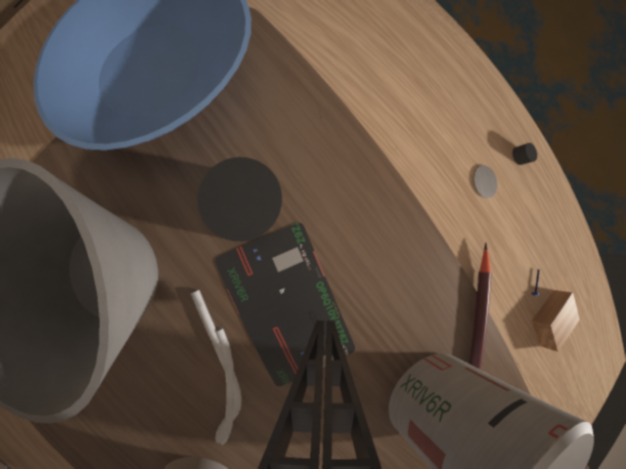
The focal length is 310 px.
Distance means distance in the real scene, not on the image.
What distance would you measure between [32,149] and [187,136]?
0.118 m

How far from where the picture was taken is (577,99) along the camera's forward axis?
1.080ft

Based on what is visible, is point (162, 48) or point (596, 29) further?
point (596, 29)

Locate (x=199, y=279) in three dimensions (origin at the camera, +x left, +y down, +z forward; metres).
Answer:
(0.063, 0.025, 0.163)

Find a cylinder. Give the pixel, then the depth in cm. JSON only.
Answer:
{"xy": [240, 198], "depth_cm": 13.1}

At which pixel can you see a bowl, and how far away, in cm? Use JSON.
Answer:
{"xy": [136, 66], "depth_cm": 15.2}

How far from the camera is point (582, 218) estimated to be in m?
0.238

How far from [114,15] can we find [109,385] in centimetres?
23.9

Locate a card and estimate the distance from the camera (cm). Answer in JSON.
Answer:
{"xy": [282, 298], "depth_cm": 17.1}

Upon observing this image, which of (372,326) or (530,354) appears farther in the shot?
(530,354)

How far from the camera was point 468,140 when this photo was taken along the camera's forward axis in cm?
20.5

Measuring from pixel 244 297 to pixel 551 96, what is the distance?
1.800 feet

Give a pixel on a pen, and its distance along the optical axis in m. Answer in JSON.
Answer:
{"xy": [481, 311], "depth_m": 0.191}

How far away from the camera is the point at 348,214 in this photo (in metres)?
0.181

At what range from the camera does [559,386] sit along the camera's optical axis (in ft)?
0.756

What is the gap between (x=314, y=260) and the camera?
0.175 m

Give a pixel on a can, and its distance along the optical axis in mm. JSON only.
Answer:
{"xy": [482, 420], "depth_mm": 109}

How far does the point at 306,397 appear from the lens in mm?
173

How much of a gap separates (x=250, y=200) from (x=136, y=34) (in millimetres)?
150

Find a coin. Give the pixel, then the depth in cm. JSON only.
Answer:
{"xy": [484, 182], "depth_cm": 20.4}

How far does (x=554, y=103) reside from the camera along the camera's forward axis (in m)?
0.374

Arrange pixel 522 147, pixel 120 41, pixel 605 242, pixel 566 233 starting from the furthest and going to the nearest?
1. pixel 605 242
2. pixel 566 233
3. pixel 522 147
4. pixel 120 41

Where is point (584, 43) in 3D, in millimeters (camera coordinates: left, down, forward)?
(-384, -270, 254)
